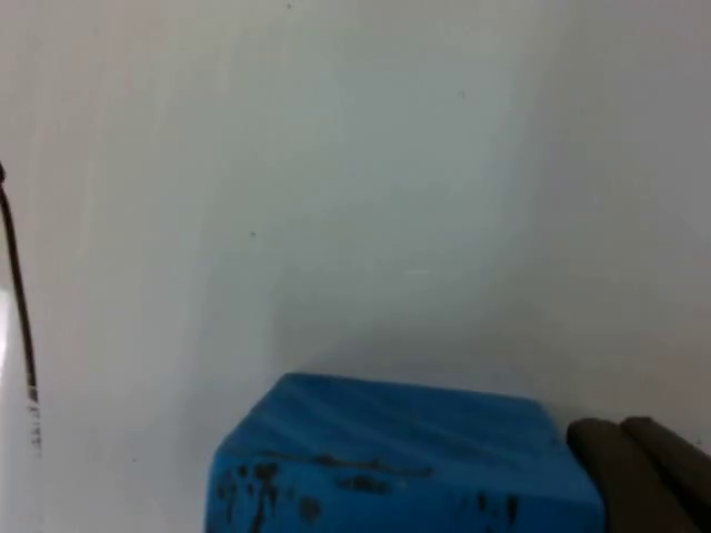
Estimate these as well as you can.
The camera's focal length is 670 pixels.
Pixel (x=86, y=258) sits 0.144 m from the camera.
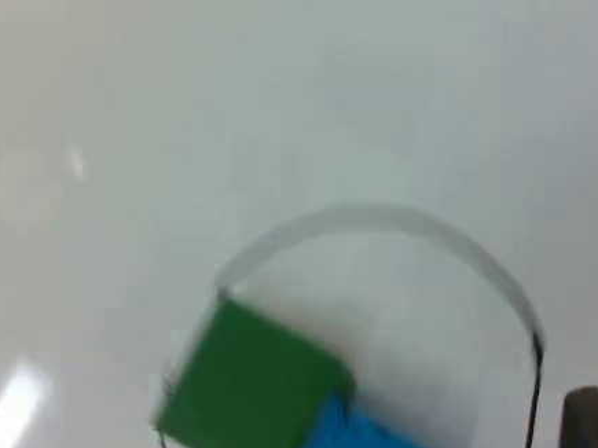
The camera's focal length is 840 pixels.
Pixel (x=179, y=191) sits 0.350 m from the camera.
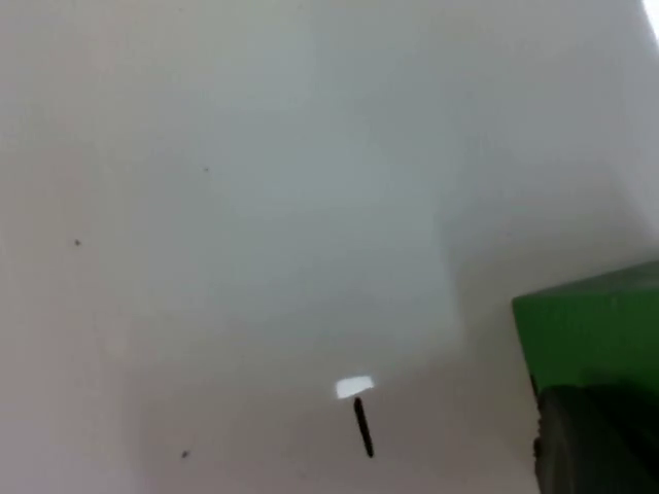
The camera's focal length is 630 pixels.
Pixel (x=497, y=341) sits 0.147 m from the camera.
